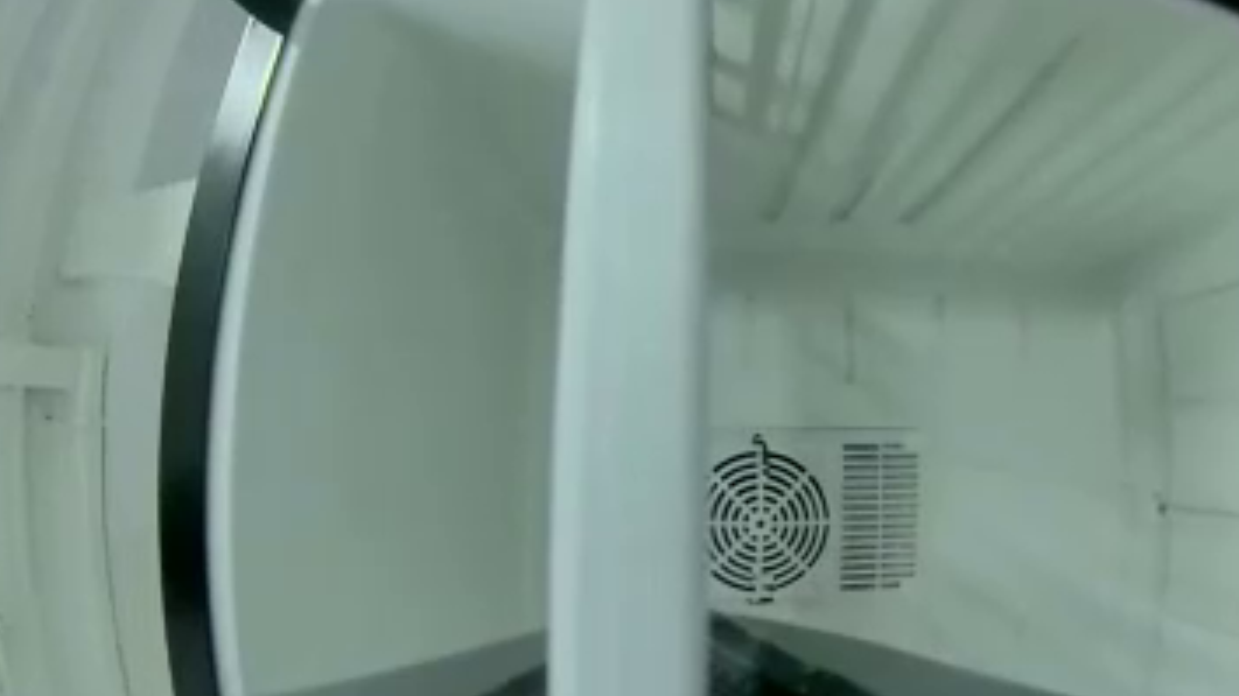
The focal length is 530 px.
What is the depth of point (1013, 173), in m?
0.22
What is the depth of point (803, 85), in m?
0.18
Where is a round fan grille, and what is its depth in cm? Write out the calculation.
Location: (764, 498)
Edges: (768, 449), (768, 596)
Size in pixels = 596 - 449 = 147 px
Physical size ≈ 8.8 cm
Distance from the camera = focal length · physical size / size in pixels = 530 · 8.8 / 147 = 31.7 cm
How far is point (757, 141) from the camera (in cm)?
21.8
